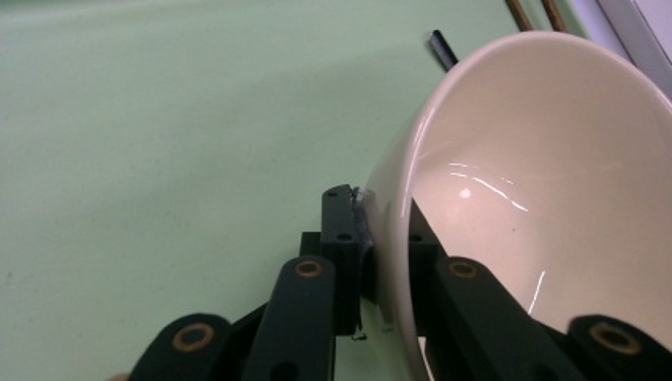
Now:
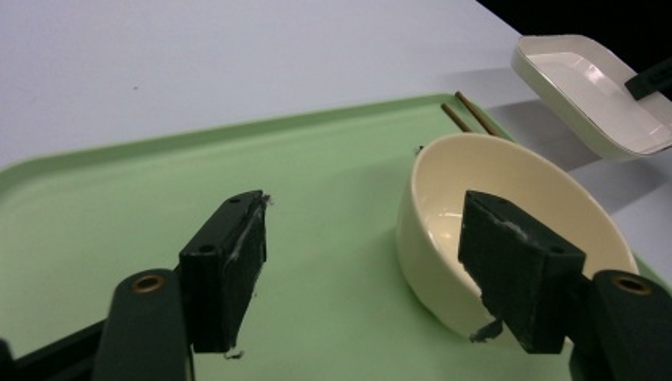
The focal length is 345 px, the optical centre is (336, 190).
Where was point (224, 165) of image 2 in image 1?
[80, 54]
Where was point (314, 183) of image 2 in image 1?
[245, 91]
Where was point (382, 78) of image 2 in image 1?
out of view
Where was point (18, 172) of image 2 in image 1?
out of view
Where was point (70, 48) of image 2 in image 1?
out of view
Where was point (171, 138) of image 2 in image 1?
out of view
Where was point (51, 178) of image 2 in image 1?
out of view
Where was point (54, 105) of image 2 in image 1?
out of view
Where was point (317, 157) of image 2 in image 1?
[256, 42]
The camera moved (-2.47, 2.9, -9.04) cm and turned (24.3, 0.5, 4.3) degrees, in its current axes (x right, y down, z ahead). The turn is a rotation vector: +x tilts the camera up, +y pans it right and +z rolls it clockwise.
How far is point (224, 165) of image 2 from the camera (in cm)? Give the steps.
Match in image 1: (80, 54)
Lens distortion: small
With the camera's turn undone = (80, 54) rotated by (-24.3, -0.5, -4.3) degrees = (87, 225)
Shift in x = 87 - 224 = -137 px
Pixels from centre = 87 - 336 = -249 px
Depth = (focal length * move right - pixels from centre * move ahead) / shift = (345 * (-2.47) - (-249) * (-9.04)) / (-137) = (-852.15 - 2250.96) / (-137) = -3103.11 / (-137) = 22.7 cm
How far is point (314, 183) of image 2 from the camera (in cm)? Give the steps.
Match in image 1: (245, 91)
Lens distortion: small
With the camera's turn undone = (245, 91) rotated by (-24.3, -0.5, -4.3) degrees = (243, 247)
Shift in x = 243 - 314 = -71 px
Pixels from centre = 243 - 336 = -93 px
Depth = (focal length * move right - pixels from centre * move ahead) / shift = (345 * (-2.47) - (-93) * (-9.04)) / (-71) = (-852.15 - 840.72) / (-71) = -1692.87 / (-71) = 23.8 cm
